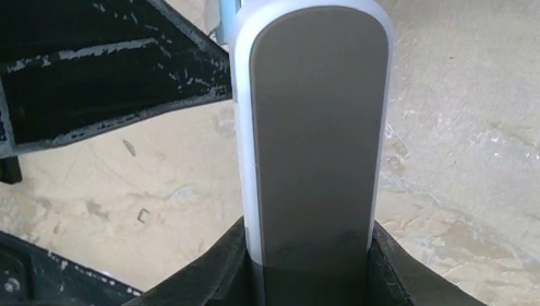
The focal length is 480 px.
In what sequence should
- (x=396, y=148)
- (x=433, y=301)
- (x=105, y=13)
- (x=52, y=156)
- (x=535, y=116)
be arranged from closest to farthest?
(x=433, y=301)
(x=105, y=13)
(x=535, y=116)
(x=396, y=148)
(x=52, y=156)

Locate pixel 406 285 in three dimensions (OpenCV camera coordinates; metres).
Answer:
(0.026, 0.025, 0.087)

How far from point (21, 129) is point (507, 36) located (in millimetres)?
212

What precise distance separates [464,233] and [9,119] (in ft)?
0.80

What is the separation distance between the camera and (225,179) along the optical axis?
33.4cm

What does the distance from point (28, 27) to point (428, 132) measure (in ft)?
0.67

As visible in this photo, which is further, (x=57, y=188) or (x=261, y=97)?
(x=57, y=188)

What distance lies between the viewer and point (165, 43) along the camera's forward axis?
0.504 feet

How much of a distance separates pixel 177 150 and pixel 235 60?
0.870ft

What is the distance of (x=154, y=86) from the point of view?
0.16m

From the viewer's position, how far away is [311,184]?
97 mm

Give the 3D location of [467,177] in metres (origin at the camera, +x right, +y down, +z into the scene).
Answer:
(0.113, 0.014, 0.262)

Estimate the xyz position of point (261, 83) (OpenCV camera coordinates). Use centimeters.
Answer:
(-0.1, -1.2, 8.3)

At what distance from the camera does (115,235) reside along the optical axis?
1.332 ft

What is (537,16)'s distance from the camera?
21.7 centimetres

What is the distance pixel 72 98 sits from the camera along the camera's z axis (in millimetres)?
139

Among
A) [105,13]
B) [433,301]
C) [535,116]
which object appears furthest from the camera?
[535,116]

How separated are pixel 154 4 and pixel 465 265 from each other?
0.782ft

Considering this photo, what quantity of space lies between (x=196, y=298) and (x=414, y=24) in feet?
0.66

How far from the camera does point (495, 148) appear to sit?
249mm

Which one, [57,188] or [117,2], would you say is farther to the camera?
[57,188]

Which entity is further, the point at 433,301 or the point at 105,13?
the point at 105,13

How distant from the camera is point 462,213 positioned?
27.2cm
